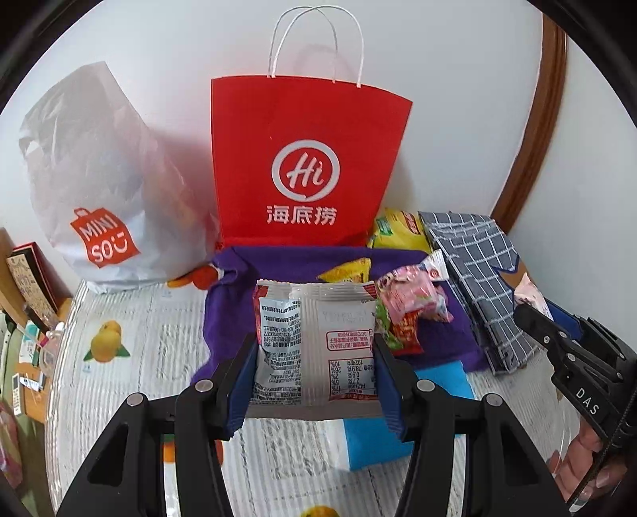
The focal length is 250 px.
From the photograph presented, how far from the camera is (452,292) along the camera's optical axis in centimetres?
33.4

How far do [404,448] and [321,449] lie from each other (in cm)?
8.7

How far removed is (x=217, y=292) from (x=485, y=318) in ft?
1.234

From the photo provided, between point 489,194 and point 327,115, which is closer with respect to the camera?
point 327,115

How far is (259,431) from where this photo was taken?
212 millimetres

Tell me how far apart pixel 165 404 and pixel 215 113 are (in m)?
0.262

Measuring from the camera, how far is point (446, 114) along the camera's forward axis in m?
0.345

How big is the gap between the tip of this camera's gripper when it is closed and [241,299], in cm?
20.5

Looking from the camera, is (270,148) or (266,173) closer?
(270,148)

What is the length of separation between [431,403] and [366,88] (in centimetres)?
28.4

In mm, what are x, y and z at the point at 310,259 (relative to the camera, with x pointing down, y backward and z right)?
(-25, -369, -5)

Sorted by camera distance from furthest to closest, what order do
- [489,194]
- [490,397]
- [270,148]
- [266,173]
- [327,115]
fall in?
[489,194] > [266,173] > [270,148] > [327,115] > [490,397]

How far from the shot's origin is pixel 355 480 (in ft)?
0.603

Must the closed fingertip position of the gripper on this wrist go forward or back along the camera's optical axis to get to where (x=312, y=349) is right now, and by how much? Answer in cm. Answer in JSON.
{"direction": "back", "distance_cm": 2.7}

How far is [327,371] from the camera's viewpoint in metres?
0.099

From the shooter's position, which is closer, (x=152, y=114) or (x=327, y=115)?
(x=327, y=115)

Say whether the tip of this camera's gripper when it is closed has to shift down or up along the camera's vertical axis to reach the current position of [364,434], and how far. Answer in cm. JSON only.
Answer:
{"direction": "down", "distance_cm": 9.9}

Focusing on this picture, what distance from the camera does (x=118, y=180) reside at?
17.7 centimetres

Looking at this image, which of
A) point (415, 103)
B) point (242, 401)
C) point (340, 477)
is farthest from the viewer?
point (415, 103)

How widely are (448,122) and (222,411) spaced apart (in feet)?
1.777

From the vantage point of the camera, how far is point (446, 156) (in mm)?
417

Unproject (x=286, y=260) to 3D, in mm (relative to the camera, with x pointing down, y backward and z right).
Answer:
(-24, -362, -42)

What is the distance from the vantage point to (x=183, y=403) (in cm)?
6.3

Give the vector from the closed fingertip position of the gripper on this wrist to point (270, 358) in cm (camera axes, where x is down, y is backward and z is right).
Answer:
(0.1, 2.7, -1.9)

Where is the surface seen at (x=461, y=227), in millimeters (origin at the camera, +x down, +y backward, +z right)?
(-103, -442, 310)

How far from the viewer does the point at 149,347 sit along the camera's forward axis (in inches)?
9.80

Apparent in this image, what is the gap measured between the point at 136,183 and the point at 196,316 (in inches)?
7.26
